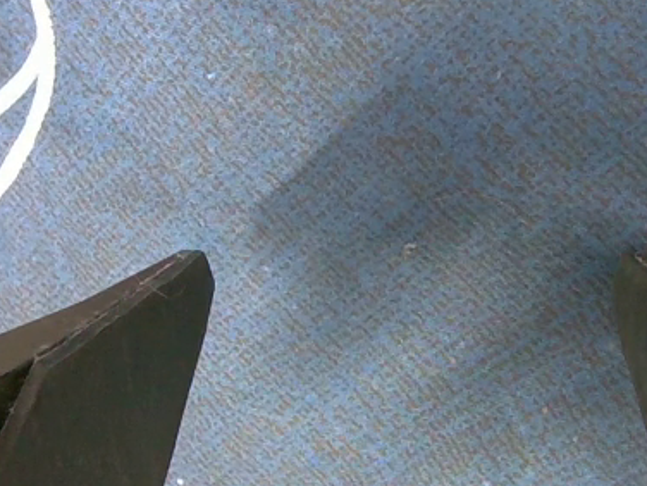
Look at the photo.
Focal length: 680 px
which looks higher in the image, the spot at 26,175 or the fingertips the spot at 26,175
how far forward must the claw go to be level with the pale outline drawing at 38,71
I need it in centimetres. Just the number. 5.1
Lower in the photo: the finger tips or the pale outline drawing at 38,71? the finger tips
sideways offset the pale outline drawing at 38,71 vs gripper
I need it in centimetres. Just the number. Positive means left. 9.6
